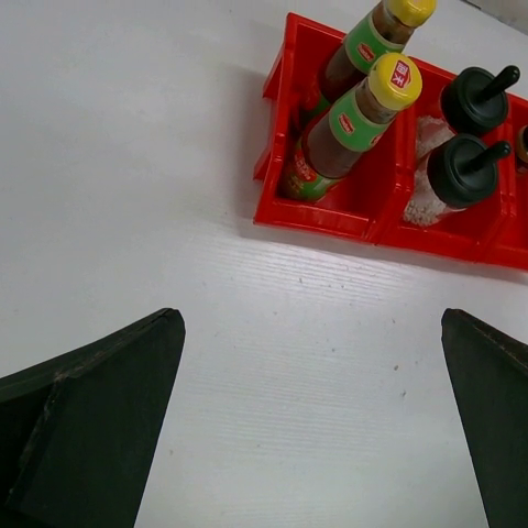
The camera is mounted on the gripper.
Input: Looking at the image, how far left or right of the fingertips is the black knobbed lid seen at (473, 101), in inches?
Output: Right 5.5 inches
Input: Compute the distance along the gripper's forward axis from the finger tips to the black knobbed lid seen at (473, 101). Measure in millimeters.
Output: 285 millimeters
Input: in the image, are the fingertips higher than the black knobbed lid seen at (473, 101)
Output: No
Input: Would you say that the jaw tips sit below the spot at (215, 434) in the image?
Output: No
